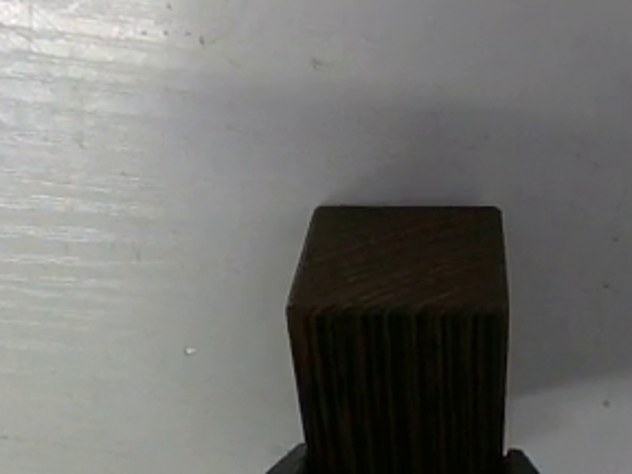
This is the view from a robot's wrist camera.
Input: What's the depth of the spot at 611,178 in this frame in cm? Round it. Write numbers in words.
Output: Fourteen centimetres
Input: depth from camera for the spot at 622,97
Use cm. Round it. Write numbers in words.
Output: Thirteen centimetres
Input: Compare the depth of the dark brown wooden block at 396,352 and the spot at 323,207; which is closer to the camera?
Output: The dark brown wooden block at 396,352
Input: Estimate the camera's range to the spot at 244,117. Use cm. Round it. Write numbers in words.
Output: Thirteen centimetres
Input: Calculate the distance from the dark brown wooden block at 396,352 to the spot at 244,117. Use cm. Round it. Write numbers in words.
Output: Four centimetres
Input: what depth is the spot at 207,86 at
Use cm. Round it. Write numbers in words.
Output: Thirteen centimetres
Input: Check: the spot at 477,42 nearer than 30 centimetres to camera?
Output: Yes
